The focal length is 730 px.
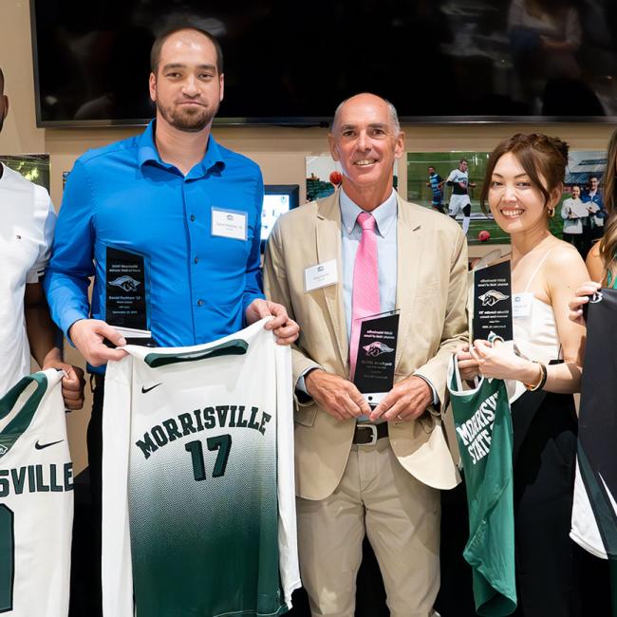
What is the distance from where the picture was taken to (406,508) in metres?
2.25

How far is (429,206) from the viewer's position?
3621mm

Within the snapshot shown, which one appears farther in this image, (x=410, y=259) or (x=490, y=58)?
(x=490, y=58)

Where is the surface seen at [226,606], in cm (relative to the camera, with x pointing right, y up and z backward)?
(-24, -86, -211)

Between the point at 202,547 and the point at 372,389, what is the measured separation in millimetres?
668

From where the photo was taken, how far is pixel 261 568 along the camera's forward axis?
2.09 m

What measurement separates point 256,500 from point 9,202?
1155 millimetres

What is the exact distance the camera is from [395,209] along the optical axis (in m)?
2.37

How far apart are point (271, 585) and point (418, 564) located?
1.57 ft

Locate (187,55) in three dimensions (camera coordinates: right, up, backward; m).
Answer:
(-0.36, 0.75, -2.16)

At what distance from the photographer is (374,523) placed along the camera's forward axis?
2295mm

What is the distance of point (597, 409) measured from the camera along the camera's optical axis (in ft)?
6.63

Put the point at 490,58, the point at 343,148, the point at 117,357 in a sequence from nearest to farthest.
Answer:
the point at 117,357, the point at 343,148, the point at 490,58

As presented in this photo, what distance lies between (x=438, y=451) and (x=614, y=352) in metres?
0.60

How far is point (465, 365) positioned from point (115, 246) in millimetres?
1086

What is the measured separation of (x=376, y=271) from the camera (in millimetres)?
2281

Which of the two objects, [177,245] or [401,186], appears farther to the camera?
[401,186]

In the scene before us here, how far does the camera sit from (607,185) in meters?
2.37

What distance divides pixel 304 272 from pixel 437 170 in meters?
1.58

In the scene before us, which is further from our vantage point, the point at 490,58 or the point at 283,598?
the point at 490,58

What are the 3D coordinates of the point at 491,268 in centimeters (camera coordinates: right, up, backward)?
(51, 11, -204)

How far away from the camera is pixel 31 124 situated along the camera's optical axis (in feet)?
11.9

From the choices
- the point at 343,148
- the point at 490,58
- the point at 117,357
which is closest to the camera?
the point at 117,357
